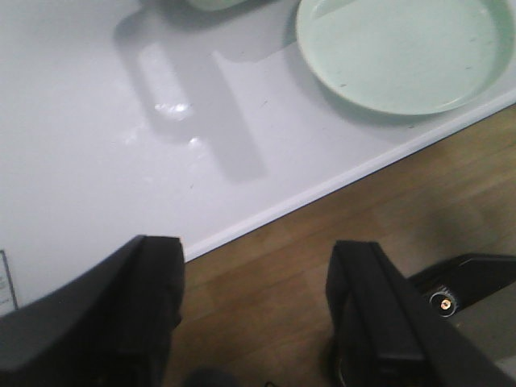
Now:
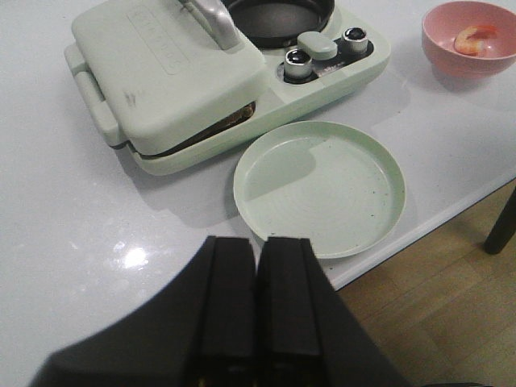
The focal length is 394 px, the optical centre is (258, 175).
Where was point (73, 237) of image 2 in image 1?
[119, 79]
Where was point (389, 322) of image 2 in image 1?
[436, 195]
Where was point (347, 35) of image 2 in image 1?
out of view
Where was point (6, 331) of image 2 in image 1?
[60, 170]
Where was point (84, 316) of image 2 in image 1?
[136, 161]
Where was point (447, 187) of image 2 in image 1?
out of view
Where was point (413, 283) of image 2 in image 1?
[470, 159]
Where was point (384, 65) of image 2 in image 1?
out of view
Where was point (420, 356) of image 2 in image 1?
[464, 229]
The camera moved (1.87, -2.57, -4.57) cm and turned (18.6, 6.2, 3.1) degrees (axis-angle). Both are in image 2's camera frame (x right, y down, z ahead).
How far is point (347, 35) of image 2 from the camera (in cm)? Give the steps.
Same point in image 1: out of view, so can't triangulate
Depth ≈ 49.2 cm
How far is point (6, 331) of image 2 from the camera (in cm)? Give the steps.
Same point in image 1: (60, 170)
Lens distortion: small
With the camera's turn undone = (60, 170) rotated by (-18.6, -6.2, -3.1) degrees = (-7, 320)
Parallax in x = -7 - 6 = -13 px
Pixels from centre = -7 - 258 = -265 px
Depth = (focal length · move right - pixels from centre · move ahead) / parallax = (394 · 1.87 - (-265) · (-4.57)) / (-13) = (736.78 - 1211.05) / (-13) = -474.27 / (-13) = 36.5 cm
